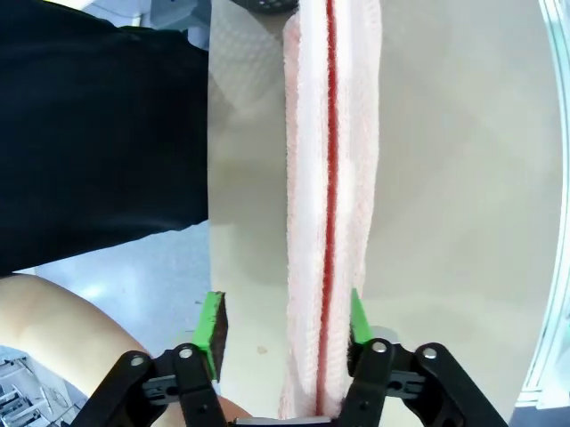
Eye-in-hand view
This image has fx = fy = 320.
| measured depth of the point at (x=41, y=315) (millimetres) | 274 |
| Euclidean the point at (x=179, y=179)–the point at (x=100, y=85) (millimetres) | 217 |
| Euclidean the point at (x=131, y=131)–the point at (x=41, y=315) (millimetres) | 284 |
